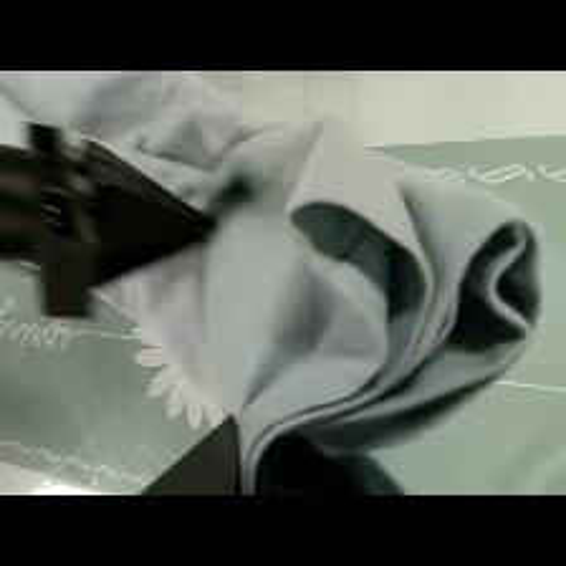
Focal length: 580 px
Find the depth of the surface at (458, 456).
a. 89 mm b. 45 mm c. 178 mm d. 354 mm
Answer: d.
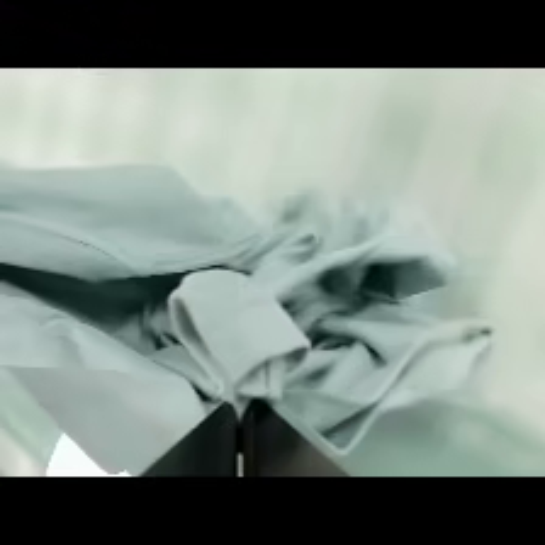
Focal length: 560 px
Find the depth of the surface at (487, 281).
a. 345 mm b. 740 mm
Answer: a.
